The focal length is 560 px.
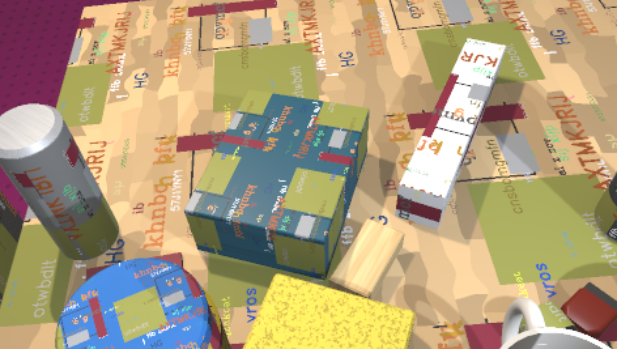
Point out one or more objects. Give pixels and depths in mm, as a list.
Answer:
- box (281, 183): 437 mm
- sponge (330, 343): 377 mm

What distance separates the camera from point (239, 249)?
44.4 cm

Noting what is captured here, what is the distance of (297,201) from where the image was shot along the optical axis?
42.5cm

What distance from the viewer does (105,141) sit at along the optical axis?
55.7cm

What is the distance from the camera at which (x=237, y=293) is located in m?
0.44

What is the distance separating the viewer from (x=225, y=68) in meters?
0.62

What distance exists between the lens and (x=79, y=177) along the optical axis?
407 mm

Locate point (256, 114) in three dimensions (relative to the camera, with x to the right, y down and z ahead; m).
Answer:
(-0.046, -0.051, 0.491)

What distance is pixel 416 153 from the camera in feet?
1.54

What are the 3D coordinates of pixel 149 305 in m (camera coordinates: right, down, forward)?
(-0.083, 0.068, 0.284)

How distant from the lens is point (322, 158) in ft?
1.49
